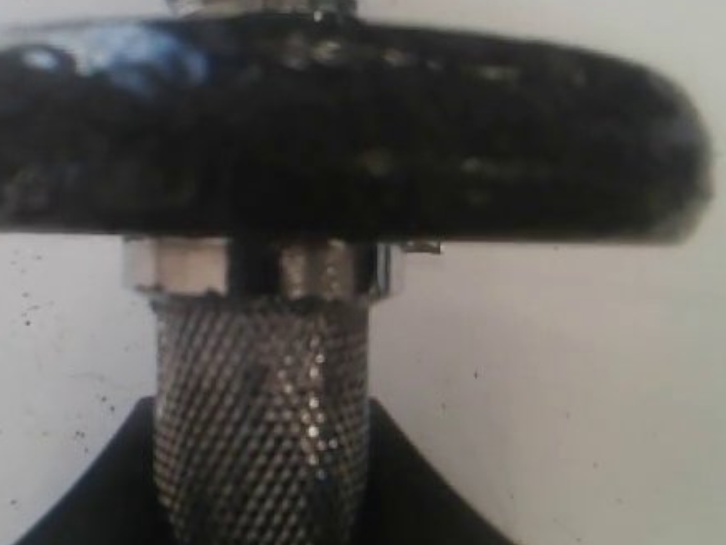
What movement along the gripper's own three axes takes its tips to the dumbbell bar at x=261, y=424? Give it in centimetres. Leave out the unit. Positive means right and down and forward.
[+0.0, -2.6, -3.1]
